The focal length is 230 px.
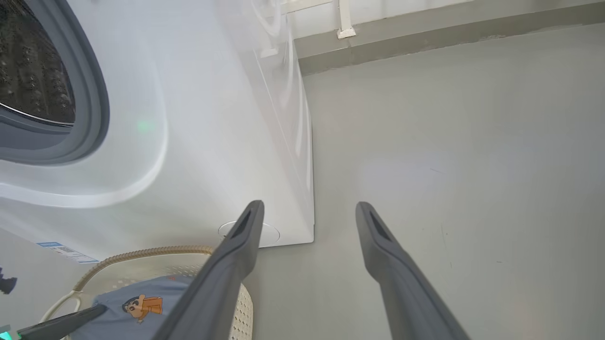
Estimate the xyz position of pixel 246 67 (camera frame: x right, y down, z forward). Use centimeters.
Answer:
(-4.5, -8.7, 19.8)

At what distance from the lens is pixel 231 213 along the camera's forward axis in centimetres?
34.7

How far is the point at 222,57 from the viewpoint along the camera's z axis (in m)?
0.176

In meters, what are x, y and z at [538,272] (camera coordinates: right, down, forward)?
(0.357, 0.155, 0.329)

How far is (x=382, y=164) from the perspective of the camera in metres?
0.536

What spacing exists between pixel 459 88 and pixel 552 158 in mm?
303

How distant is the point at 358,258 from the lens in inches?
16.15

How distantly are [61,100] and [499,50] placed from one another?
1.099 metres

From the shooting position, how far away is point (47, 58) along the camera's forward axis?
228 mm

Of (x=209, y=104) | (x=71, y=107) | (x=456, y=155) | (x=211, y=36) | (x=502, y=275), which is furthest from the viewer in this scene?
(x=456, y=155)

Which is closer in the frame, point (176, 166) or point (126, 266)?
point (176, 166)

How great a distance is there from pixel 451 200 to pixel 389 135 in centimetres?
22.1

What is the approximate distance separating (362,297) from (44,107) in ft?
1.668

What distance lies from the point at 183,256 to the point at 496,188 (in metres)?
0.569

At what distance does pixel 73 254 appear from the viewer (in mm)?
485

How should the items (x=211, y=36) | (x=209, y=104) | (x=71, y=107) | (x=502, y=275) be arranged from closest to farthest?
(x=211, y=36) < (x=209, y=104) < (x=71, y=107) < (x=502, y=275)

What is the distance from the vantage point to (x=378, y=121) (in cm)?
64.0

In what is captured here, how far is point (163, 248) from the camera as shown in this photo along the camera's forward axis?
360 millimetres

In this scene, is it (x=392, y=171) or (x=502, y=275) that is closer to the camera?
(x=502, y=275)

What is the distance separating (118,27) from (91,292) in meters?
0.400

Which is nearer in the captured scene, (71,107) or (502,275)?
(71,107)

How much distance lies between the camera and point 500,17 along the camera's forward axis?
742mm

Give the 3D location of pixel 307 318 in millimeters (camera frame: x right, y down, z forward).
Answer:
(12, 236, 365)
